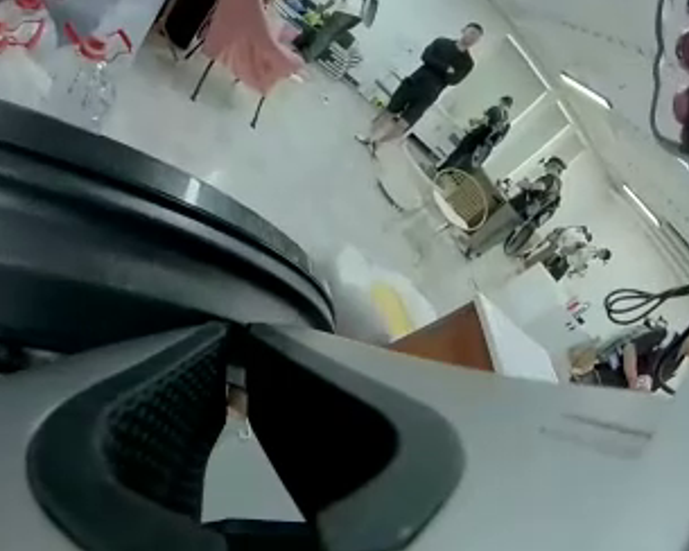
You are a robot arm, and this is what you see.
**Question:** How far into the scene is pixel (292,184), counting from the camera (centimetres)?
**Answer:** 209.1 centimetres.

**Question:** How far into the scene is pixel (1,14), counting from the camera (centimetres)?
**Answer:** 26.1 centimetres.

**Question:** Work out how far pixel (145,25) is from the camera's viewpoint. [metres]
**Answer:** 0.973 metres.

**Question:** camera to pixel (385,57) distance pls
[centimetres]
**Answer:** 450.4 centimetres.

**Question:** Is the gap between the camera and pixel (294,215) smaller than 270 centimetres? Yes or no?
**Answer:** Yes.

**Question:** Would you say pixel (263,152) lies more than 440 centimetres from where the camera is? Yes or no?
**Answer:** No.

